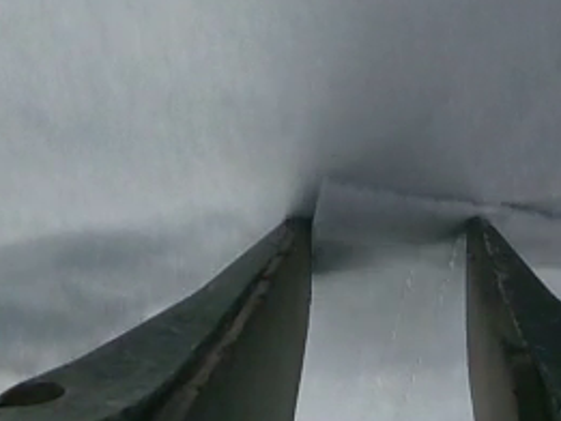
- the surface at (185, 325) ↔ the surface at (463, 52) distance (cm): 6.1
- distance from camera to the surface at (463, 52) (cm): 12.8
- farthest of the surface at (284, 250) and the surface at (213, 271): surface at (213, 271)
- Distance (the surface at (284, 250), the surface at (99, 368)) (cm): 4.6
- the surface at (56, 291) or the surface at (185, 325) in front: surface at (185, 325)
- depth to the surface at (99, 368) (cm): 8.8
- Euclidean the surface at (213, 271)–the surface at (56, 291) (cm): 3.1
